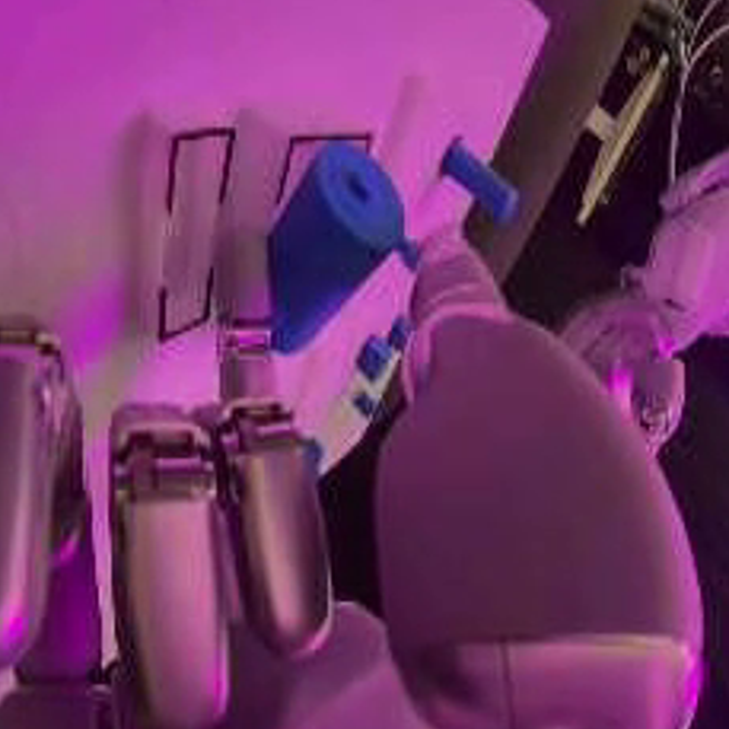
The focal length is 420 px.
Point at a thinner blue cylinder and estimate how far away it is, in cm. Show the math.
Pixel: (460, 163)
Edges: (447, 152), (515, 215)
Size in pixels = √((515 − 447)² + (215 − 152)²) = 93 px
Actual size ≈ 4.4 cm
Distance from the camera = focal length × actual size ÷ size in pixels = 420 × 4.4 ÷ 93 = 19.9 cm
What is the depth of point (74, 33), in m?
0.070
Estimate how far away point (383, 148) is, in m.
0.177
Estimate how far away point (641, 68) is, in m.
1.096
